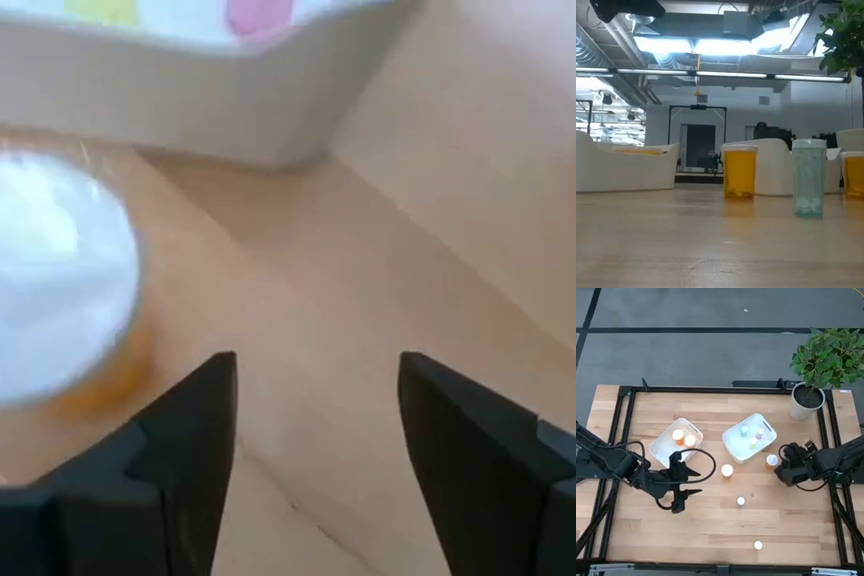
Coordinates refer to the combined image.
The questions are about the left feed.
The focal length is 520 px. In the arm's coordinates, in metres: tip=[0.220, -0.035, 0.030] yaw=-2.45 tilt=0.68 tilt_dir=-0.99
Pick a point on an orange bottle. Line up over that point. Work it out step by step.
Orange bottle: at (10, 288)
Going straight down, the gripper lands at: (299, 400)
Offset right in the image ≈ -0.058 m
Offset up in the image ≈ 0.009 m
Image right, in the arm's axes = (cos(yaw), sin(yaw)) = (cos(-2.45), sin(-2.45)) = (-0.770, -0.638)
Image up, in the arm's axes = (-sin(yaw), cos(yaw)) = (0.638, -0.770)
Move = offset right × image right + offset up × image up = -0.058 × (-0.770, -0.638) + 0.009 × (0.638, -0.770) = (0.050, 0.030) m
New position = tip + move = (0.220, -0.035) + (0.050, 0.030) = (0.270, -0.005) m
Distance to move = √(0.050² + 0.030²) = 0.058 m
Lined up before the move (within 0.02 m)? 0.058 ≥ 0.02, so no
